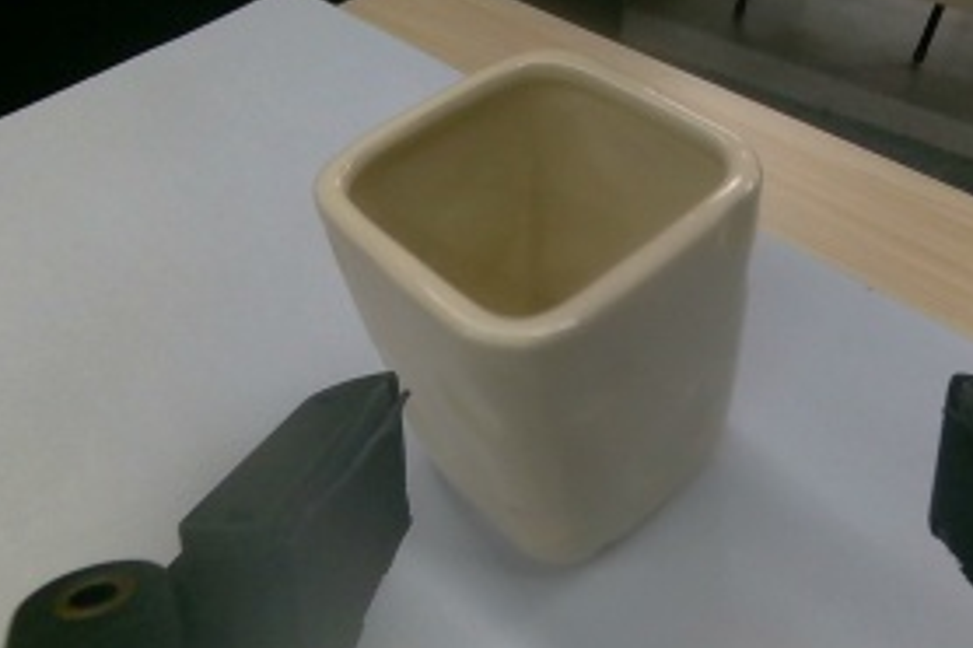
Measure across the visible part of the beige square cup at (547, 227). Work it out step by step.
Real span ≈ 12.4 cm
Edges: (464, 80), (688, 477)
Span in pixels = √((688 − 464)² + (477 − 80)²) = 456 px
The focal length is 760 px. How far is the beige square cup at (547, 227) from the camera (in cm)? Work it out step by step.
Distance = focal length × real span / span in pixels = 760 × 12.4 / 456 = 20.7 cm
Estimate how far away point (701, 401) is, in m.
0.200
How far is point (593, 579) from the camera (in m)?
0.219
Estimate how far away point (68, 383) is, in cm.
27.2
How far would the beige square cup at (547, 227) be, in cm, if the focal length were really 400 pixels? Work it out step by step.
Distance = focal length × real span / span in pixels = 400 × 12.4 / 456 = 10.9 cm
